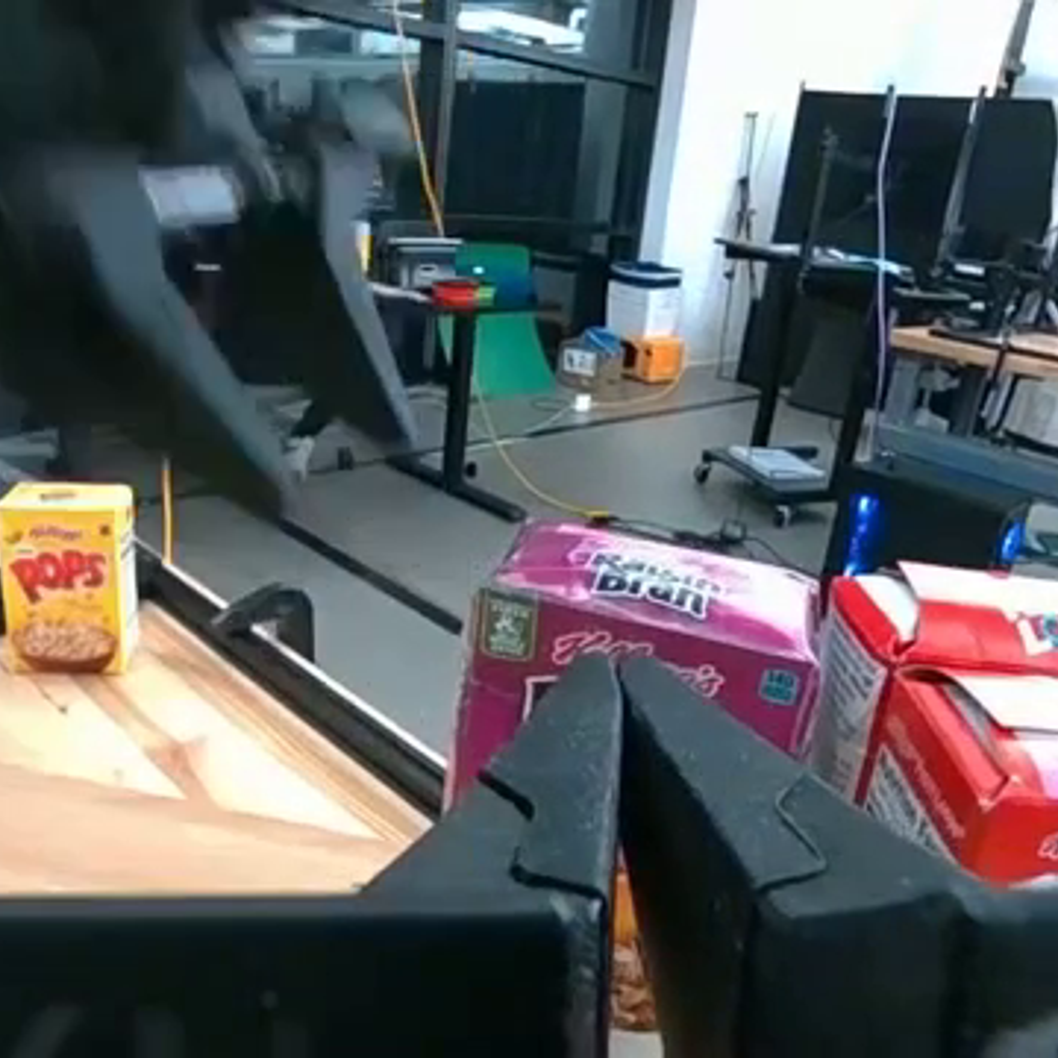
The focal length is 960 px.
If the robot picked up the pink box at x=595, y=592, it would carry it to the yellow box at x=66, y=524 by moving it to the left in the frame.
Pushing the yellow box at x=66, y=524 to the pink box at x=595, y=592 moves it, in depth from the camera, closer
